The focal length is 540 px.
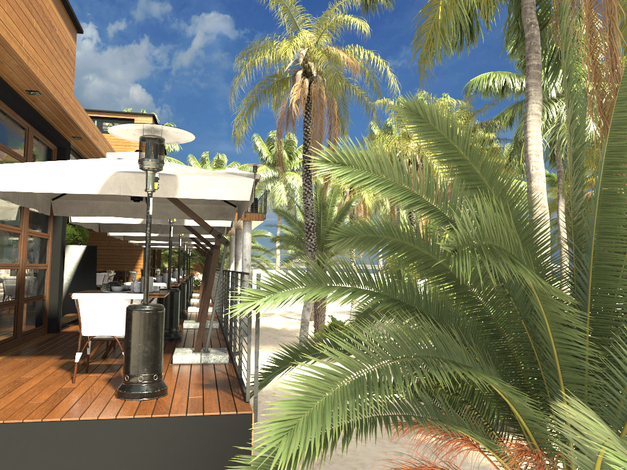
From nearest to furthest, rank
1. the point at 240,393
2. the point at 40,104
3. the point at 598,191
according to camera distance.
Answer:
the point at 598,191 < the point at 240,393 < the point at 40,104

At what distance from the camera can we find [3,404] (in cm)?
401

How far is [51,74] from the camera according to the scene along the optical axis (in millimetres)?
6179

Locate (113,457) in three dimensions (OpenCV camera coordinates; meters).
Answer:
(-1.36, 1.59, 3.71)

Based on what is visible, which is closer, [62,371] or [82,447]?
[82,447]

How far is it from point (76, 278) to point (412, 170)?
7.80 metres

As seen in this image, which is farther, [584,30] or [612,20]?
[584,30]

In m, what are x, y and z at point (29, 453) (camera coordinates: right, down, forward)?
(-1.88, 1.52, 3.60)

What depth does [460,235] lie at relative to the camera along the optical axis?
2316 millimetres

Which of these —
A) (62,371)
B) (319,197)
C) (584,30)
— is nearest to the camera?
(62,371)

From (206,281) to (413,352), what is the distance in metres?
6.76

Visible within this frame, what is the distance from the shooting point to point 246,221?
22.9m

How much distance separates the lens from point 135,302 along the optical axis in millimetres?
4978

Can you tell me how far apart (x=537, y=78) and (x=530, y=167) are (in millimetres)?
1910

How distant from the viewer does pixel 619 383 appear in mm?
3673

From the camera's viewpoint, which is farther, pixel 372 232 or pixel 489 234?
pixel 372 232

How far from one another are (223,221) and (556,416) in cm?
564

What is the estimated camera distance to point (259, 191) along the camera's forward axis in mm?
51522

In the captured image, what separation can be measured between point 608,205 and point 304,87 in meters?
16.4

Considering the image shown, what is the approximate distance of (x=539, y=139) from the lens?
1096cm

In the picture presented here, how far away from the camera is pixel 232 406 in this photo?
13.3 ft

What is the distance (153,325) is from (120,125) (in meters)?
1.61

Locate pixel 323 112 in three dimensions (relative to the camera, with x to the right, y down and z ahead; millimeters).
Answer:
(352, -3915, 18908)
